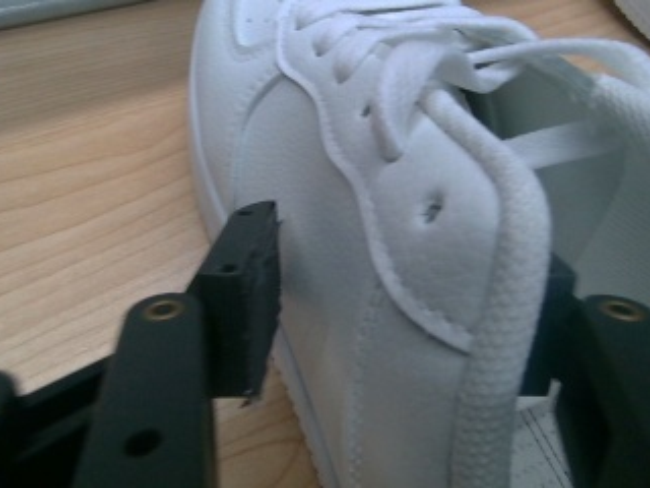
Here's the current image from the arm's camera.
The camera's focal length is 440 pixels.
Depth reading at pixel (29, 432)?
(a) 64mm (b) 16mm (c) 128mm (d) 32mm
Answer:
a
checking depth order, pixel (96, 33) or pixel (458, 328) nearer the camera?
(a) pixel (458, 328) (b) pixel (96, 33)
Answer:
a
What depth would a depth sensor at the camera report for pixel (242, 303)?
(a) 78mm (b) 45mm
Answer:
a
What distance separates pixel (80, 326) from the camera?
(a) 88mm (b) 33mm (c) 143mm (d) 54mm
Answer:
c
What's the distance from my viewpoint to pixel (51, 350)?
(a) 280mm (b) 567mm (c) 139mm
Answer:
c
Tell me how far it is between pixel (51, 350) and pixel (242, 303).
(a) 824mm (b) 96mm (c) 196mm (d) 402mm
Answer:
b
